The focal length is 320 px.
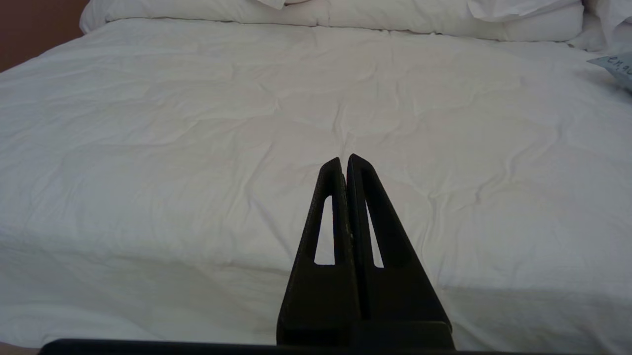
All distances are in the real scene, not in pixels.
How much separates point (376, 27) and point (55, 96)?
0.944 m

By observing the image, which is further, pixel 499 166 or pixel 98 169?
pixel 499 166

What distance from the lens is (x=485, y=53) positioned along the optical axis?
3.282 feet

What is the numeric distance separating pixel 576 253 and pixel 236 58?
827 millimetres

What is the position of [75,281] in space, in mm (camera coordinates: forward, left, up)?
(472, 359, -147)

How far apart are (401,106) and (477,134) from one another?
6.53 inches

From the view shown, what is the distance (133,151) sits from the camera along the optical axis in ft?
1.729

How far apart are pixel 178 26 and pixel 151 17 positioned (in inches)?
4.98

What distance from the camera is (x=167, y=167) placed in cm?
50.1

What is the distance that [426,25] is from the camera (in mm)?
1096

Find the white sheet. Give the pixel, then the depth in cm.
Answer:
(197, 147), 54.4 cm

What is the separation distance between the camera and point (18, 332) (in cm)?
55.1

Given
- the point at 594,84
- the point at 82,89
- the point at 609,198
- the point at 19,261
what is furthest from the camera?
the point at 594,84

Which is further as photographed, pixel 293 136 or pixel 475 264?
pixel 293 136

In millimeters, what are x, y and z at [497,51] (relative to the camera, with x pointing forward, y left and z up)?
(1020, -577, 422)

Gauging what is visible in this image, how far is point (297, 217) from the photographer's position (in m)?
0.438

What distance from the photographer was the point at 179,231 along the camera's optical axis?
428 millimetres

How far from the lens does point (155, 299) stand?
483mm
